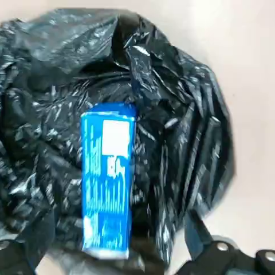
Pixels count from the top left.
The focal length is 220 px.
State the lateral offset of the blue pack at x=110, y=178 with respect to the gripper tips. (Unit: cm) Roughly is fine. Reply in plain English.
Centering the tool tip on the blue pack at x=110, y=178 calls for a sideways translation of 2 centimeters left.
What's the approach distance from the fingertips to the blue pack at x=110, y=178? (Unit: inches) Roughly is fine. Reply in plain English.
In the gripper's forward direction, the gap from the tips to the blue pack at x=110, y=178 measures 3 inches.
